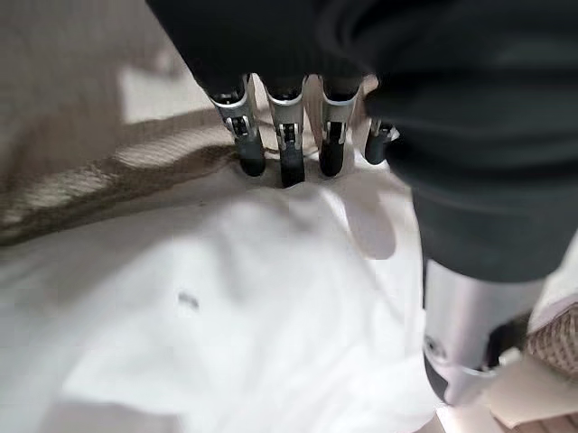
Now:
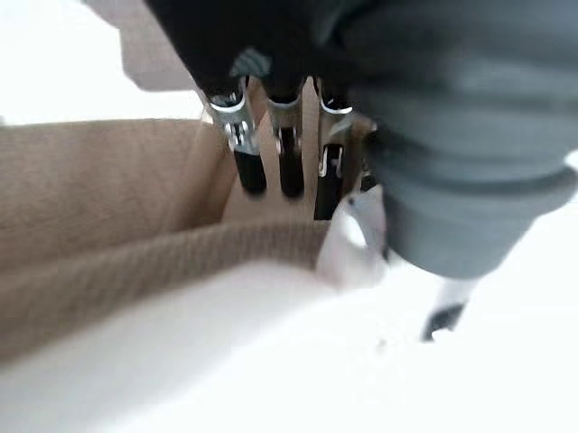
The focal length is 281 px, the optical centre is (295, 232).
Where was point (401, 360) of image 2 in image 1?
out of view
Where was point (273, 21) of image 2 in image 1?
on the gripper
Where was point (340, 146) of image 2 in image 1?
on the gripper
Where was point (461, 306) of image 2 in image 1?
on the gripper
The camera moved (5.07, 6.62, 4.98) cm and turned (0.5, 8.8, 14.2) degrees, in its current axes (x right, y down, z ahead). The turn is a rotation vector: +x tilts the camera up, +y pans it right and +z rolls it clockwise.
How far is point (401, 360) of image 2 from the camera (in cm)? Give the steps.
Match in image 1: out of view, so can't triangulate
Depth: about 13.6 cm
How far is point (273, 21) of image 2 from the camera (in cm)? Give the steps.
Match in image 1: it moves with the camera, so can't triangulate
Depth: about 6.1 cm
